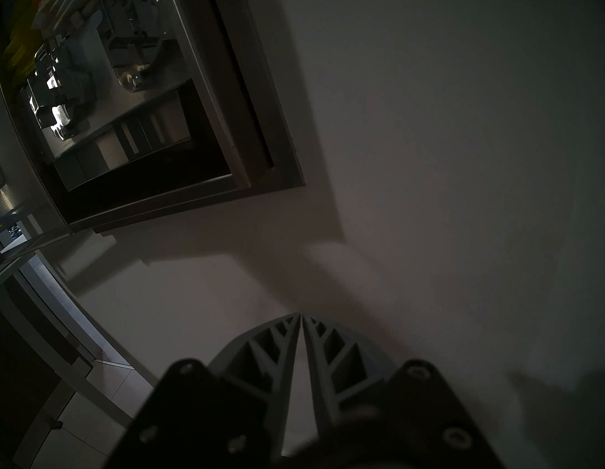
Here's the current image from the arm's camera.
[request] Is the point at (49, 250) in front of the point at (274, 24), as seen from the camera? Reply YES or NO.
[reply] NO
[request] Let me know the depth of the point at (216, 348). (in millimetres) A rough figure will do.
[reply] ~471 mm
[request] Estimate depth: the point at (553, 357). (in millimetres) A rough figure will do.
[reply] ~286 mm
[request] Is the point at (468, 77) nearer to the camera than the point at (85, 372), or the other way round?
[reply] the point at (468, 77)
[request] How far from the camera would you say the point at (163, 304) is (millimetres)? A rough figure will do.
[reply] ~440 mm
